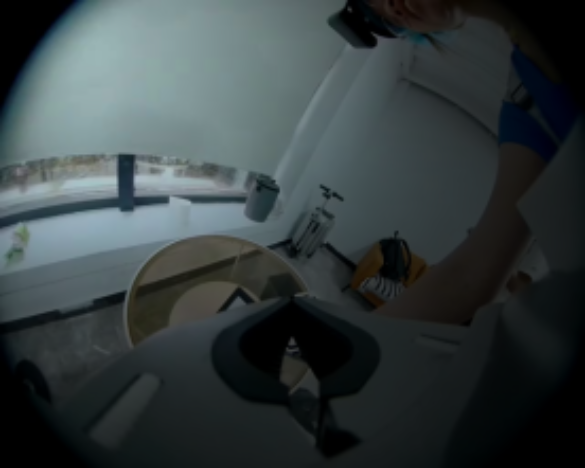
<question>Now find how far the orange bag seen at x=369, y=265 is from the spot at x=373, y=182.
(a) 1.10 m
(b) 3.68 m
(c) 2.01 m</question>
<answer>a</answer>
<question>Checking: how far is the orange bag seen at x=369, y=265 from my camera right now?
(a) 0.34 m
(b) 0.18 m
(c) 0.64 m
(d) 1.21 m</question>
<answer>d</answer>
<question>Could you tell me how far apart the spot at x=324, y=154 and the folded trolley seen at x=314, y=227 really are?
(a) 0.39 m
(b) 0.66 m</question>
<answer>b</answer>
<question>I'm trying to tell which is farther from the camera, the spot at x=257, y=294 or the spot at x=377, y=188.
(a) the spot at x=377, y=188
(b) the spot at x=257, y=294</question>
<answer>a</answer>
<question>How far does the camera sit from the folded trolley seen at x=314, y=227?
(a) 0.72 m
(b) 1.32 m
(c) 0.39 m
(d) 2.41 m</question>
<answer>b</answer>
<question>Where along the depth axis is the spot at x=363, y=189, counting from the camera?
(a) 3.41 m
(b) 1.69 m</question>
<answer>b</answer>
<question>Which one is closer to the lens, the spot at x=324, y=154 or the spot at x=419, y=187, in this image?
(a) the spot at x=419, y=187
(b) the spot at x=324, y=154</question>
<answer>b</answer>
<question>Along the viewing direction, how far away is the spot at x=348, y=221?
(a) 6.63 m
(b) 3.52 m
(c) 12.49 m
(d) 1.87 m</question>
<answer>d</answer>
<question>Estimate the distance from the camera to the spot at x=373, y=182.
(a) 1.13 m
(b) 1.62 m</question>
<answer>b</answer>
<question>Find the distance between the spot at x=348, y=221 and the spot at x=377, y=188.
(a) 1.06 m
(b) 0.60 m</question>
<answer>b</answer>
